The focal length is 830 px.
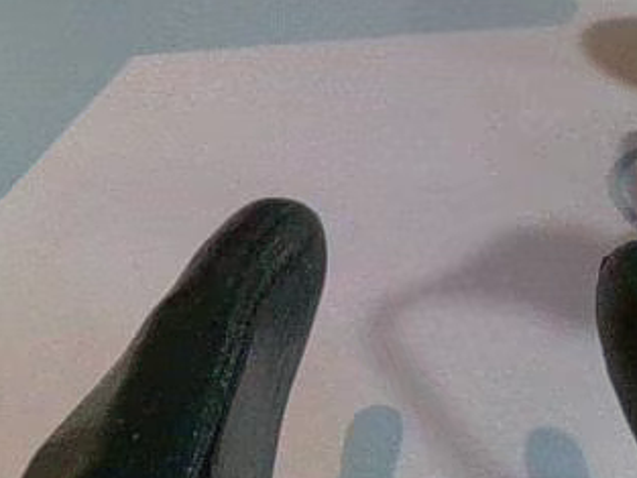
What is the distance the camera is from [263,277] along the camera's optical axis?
8.3 centimetres

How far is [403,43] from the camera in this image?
408 millimetres

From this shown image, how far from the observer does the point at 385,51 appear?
0.40 meters

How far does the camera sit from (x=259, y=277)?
0.08 metres

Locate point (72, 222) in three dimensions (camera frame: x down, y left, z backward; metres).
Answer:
(-0.006, 0.085, -0.298)

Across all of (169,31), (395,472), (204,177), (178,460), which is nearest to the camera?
(178,460)

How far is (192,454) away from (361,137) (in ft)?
0.95

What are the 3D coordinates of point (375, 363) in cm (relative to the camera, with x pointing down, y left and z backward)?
(3.8, -1.8, -25.6)

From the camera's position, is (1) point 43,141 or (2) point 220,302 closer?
(2) point 220,302

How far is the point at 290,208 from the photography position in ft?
0.33

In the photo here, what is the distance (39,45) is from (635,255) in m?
0.35

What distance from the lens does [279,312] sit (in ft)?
0.28

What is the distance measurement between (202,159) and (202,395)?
26.9 cm

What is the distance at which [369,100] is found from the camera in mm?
367

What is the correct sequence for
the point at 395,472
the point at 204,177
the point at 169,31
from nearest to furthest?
the point at 395,472 < the point at 204,177 < the point at 169,31

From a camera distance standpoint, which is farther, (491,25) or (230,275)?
(491,25)

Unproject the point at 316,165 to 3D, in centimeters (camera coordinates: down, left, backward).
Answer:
(-2.9, 0.0, -32.9)

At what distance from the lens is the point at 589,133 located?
0.36 metres

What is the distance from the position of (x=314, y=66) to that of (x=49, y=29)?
0.13 m

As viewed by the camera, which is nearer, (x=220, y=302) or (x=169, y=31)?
(x=220, y=302)

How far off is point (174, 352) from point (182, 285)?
1.2cm

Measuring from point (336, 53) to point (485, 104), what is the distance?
0.08m

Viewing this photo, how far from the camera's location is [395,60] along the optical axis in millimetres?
395
